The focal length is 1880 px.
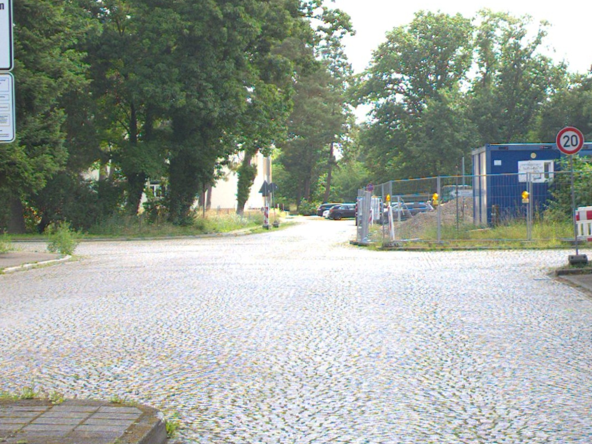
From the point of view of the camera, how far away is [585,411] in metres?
14.2

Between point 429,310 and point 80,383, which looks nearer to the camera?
point 80,383

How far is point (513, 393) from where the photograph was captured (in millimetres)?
15464

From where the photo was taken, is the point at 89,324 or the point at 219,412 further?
the point at 89,324

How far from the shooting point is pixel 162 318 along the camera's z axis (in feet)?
76.9

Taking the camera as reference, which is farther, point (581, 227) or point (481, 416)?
point (581, 227)

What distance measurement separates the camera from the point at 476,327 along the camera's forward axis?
73.8 ft

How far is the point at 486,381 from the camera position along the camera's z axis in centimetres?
1647

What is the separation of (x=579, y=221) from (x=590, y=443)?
1678 inches

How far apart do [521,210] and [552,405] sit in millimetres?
43107

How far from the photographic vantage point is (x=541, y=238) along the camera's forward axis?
51.2 m

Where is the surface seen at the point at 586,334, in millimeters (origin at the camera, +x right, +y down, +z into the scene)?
(3432, 1324, 22071)

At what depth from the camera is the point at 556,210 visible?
2240 inches

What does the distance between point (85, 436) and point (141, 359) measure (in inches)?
274

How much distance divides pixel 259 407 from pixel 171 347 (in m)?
5.18

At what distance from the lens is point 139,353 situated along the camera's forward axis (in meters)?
18.4

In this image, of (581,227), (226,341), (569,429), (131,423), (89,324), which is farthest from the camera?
(581,227)

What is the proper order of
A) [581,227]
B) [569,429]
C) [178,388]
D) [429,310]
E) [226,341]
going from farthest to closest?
[581,227] → [429,310] → [226,341] → [178,388] → [569,429]

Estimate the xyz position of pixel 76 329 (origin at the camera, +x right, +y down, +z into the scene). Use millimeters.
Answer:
(-2495, 1210, 21468)

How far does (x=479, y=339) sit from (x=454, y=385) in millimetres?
5001

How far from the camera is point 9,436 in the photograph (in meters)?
11.0

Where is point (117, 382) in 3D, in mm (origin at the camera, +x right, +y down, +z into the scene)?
(-1467, 1315, 15537)

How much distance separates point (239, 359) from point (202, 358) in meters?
0.36
